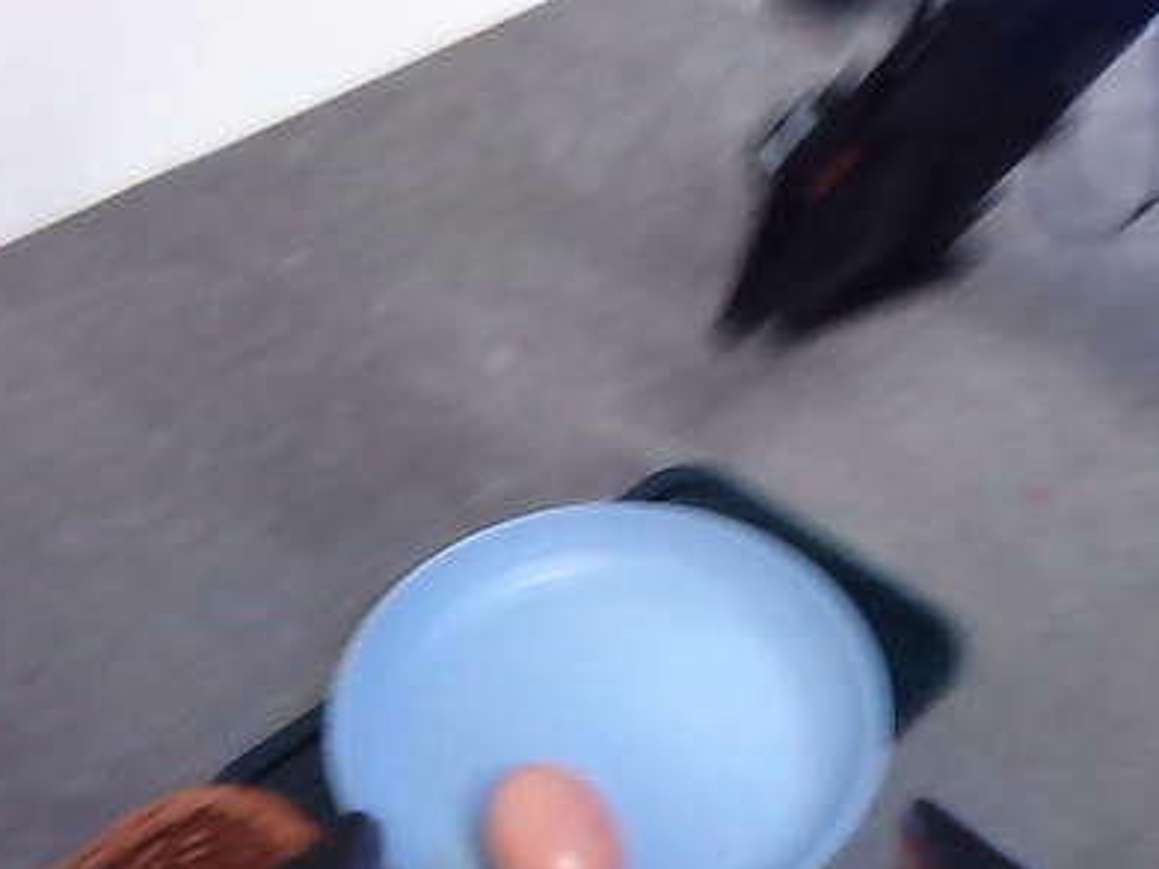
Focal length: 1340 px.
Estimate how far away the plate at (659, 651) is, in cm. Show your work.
Actual size ≈ 21.0 cm
Edges: (330, 726), (890, 726)
Size in the image = 890 − 330 = 560 px
Depth = focal length × actual size / size in the image = 1340 × 21.0 / 560 = 50.2 cm
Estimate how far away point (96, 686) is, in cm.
54.4
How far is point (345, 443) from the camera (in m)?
0.653
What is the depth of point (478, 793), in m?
0.501
